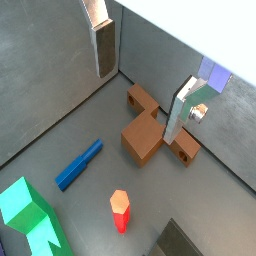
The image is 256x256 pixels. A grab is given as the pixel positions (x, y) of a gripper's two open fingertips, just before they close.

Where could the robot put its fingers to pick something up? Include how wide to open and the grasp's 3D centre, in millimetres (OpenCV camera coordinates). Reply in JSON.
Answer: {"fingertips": [[103, 214], [136, 210]], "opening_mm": 43, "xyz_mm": [-6, 81, 203]}

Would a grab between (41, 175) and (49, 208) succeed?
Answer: No

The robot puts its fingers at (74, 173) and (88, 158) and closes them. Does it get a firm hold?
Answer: No

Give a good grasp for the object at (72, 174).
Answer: [[74, 154], [84, 184]]

